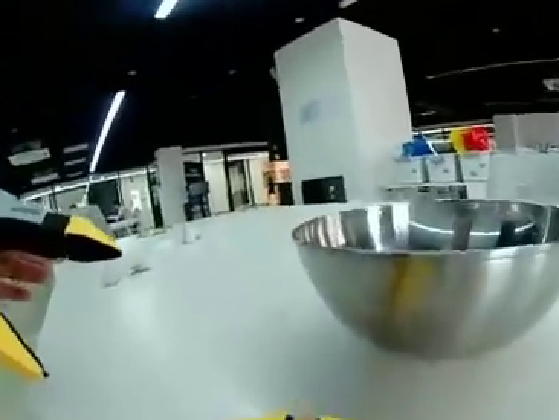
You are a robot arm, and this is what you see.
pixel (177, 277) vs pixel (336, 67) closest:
pixel (177, 277)
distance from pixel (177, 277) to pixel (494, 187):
1.239m
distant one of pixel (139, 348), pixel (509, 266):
pixel (139, 348)
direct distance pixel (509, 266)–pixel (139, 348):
0.300m
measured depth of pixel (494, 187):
1.126m
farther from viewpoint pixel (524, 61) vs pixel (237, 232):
pixel (524, 61)
